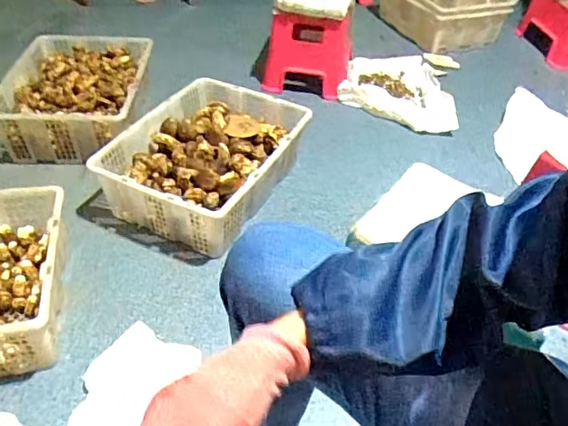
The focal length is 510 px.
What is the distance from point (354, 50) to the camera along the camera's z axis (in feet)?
5.915

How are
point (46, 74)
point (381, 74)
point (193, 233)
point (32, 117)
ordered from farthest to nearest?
point (381, 74), point (46, 74), point (32, 117), point (193, 233)

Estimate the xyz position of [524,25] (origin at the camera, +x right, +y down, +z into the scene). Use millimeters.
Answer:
(919, -715, 1916)

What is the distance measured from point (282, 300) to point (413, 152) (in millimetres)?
1075

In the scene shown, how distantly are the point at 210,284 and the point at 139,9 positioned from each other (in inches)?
58.32

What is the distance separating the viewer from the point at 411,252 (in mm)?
399

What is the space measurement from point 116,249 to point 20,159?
0.432 metres

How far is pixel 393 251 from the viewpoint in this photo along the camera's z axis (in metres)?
0.396

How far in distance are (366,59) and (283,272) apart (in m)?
1.375

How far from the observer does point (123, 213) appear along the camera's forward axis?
116.8 centimetres

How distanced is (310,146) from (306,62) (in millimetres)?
527

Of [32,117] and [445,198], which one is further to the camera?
[32,117]

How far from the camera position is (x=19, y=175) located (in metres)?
1.335

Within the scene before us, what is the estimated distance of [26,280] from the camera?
38.50 inches

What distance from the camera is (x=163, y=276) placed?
1.055 metres

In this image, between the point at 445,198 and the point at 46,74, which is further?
the point at 46,74

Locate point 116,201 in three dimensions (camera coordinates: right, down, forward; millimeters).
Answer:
(-380, -25, 1154)

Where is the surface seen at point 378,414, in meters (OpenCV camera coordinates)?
(0.084, 0.179, 0.450)

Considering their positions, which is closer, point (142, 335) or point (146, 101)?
point (142, 335)

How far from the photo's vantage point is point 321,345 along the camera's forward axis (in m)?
0.354

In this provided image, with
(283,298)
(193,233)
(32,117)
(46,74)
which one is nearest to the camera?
(283,298)

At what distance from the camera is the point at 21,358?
0.873 metres

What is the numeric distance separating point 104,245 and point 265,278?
2.437ft
